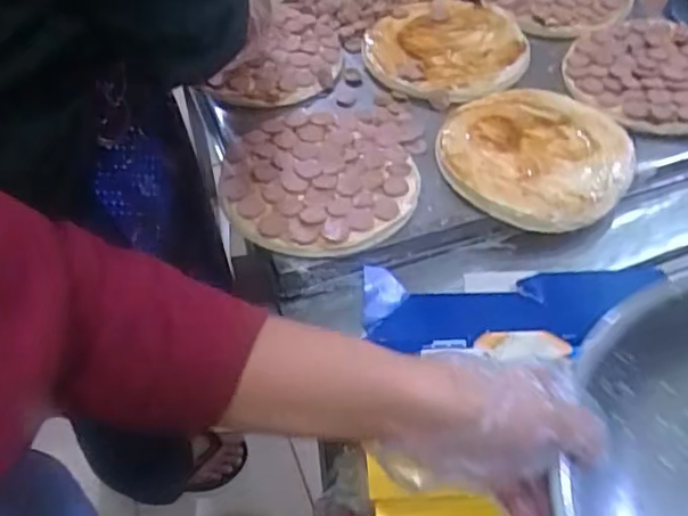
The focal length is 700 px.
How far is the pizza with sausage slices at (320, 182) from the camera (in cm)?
71.0
